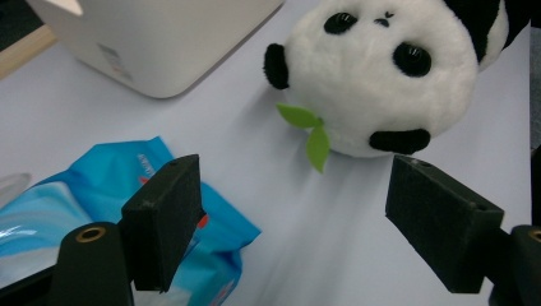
Taking depth into account, point (152, 267) and the packet at pixel (95, 177) are 11 centimetres apart.
Between point (440, 212) and the packet at pixel (95, 177), the one that comes first in depth is point (440, 212).
The picture puts point (147, 123) at a depth of 26 centimetres.
Measured from the camera, point (61, 161) is 24 centimetres away.
Point (139, 26) lies at roughly 20 centimetres from the camera.
Relative to the camera, point (26, 46) sits at a depth of 37 centimetres.
